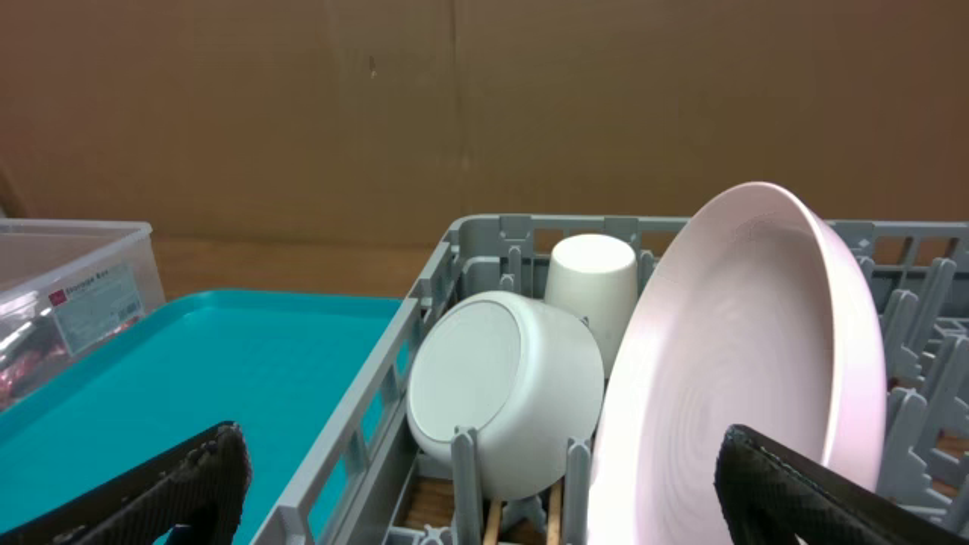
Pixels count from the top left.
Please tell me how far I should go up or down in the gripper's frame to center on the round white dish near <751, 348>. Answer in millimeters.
Down by 47 millimeters.
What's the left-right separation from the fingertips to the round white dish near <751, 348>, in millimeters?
Right by 116 millimeters.
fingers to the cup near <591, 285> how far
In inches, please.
About 9.3 inches.
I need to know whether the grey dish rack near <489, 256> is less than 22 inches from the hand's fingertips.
Yes.
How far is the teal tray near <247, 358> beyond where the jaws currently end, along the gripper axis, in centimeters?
About 29.6 centimeters.
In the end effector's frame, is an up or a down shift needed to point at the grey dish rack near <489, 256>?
Down.
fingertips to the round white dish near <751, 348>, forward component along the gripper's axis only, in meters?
About 0.107 meters.
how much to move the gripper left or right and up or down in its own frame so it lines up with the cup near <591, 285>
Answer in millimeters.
Right by 70 millimeters, then down by 69 millimeters.
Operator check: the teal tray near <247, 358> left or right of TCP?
Left.
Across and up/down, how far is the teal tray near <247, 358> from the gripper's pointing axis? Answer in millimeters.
Left by 212 millimeters, then down by 184 millimeters.
